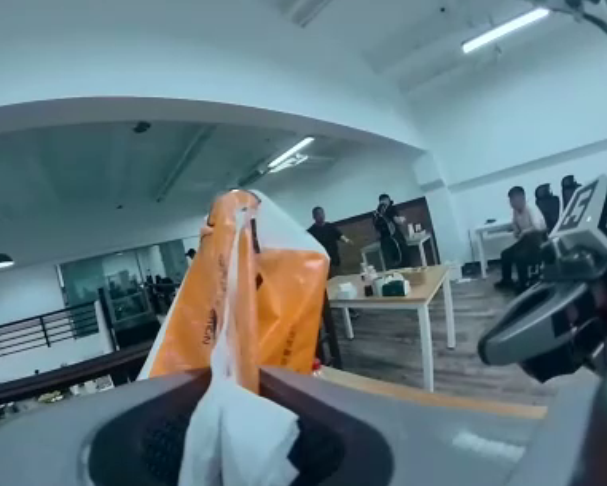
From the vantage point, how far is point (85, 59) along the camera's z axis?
0.72 m

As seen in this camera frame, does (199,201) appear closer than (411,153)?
No

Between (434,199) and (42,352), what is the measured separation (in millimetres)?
9166

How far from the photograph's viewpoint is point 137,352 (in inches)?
31.04

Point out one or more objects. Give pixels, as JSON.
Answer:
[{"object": "pack", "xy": [266, 292]}]

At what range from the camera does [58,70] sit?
618 mm

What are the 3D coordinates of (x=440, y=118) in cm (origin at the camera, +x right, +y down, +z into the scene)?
(253.7, -217.5, 403.4)

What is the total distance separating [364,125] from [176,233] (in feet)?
16.31

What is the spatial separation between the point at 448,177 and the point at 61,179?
7135 mm

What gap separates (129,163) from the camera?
12.152 ft

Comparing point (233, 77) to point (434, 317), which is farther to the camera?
point (434, 317)

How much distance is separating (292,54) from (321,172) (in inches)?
149.68

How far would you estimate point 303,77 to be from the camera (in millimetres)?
1946

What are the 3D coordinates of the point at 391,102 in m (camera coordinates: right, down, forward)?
(1.404, -2.087, 3.450)

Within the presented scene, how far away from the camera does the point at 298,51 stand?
6.672ft

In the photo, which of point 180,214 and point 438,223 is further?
point 180,214

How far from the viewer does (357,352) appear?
254.9cm

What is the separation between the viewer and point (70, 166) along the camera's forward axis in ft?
9.31
